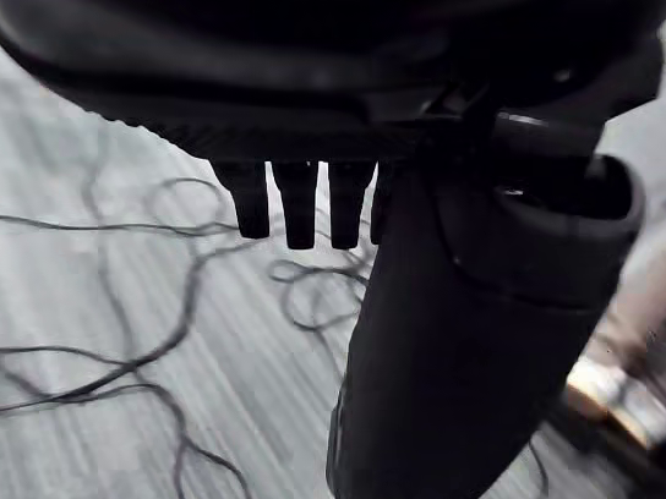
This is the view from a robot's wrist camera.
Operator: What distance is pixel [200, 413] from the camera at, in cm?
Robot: The depth is 60.9 cm.
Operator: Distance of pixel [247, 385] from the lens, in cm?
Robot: That's 66.7 cm.
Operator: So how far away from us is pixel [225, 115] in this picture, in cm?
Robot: Depth: 6.2 cm.
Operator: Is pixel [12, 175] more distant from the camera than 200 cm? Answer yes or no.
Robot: No.
